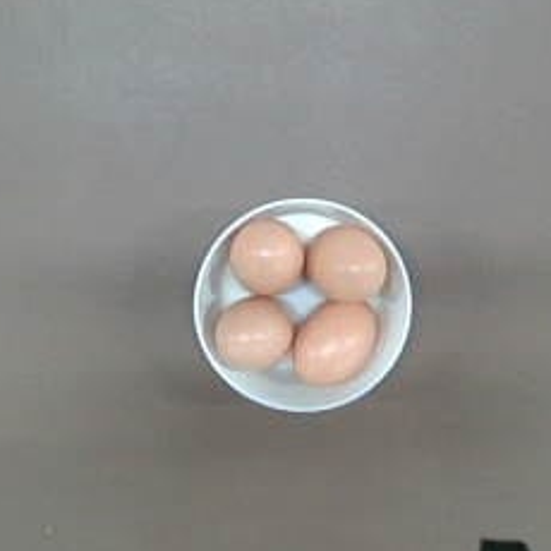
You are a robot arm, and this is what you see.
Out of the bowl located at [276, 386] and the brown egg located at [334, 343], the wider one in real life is the bowl.
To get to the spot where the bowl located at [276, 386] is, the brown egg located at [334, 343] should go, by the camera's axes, 31 mm to the left, 27 mm down and 16 mm forward.
